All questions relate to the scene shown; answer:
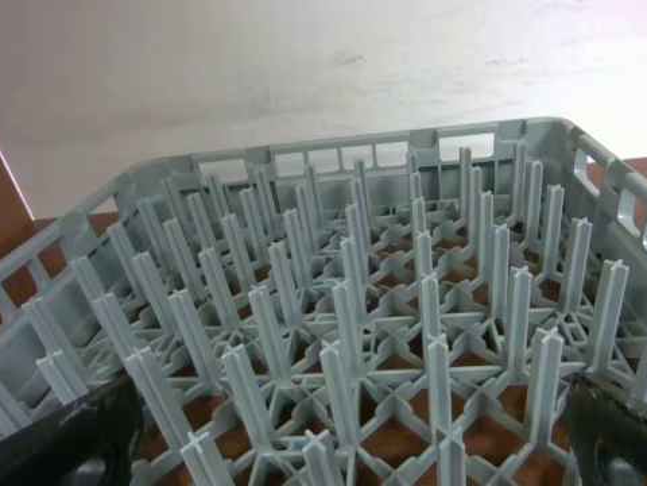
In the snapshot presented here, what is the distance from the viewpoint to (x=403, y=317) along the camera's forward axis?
33.9cm

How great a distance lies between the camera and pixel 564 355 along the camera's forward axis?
28.4 cm

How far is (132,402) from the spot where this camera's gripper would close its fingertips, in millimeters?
47

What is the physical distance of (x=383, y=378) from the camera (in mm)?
294

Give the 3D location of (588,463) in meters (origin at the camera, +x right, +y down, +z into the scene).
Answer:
(0.053, 0.044, 0.083)

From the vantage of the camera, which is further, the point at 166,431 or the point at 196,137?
the point at 196,137

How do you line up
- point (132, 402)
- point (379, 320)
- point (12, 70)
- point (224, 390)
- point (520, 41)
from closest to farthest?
point (132, 402)
point (224, 390)
point (379, 320)
point (520, 41)
point (12, 70)

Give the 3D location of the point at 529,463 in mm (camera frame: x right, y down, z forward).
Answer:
(113, 121, 230)

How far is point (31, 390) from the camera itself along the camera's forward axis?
0.334m

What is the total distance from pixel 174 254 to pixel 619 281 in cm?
36.0

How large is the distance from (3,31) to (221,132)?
11.50 inches

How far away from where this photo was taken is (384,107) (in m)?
0.568

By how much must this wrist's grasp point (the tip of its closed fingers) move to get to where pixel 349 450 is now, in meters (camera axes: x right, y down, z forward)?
(0.009, 0.085, 0.156)

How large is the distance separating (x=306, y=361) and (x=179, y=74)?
437mm

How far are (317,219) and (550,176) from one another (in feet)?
0.838

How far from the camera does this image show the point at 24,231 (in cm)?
68.8

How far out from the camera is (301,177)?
51.6 cm

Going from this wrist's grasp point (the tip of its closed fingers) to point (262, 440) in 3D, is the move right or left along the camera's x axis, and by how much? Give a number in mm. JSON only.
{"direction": "left", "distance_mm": 42}

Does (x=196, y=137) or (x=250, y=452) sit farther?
(x=196, y=137)

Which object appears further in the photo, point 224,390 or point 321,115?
point 321,115

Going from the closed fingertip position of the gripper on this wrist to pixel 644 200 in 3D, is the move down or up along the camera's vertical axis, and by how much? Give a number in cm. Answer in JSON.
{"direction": "up", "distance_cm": 6.4}

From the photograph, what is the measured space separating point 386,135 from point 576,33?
265mm

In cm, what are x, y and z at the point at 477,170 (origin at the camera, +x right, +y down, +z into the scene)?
(15.0, -7.0, 41.6)

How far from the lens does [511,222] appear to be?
17.60 inches

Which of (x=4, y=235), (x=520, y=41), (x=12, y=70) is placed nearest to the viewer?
(x=520, y=41)

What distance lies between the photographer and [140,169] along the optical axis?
1.725 feet

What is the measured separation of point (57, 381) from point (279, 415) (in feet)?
0.469
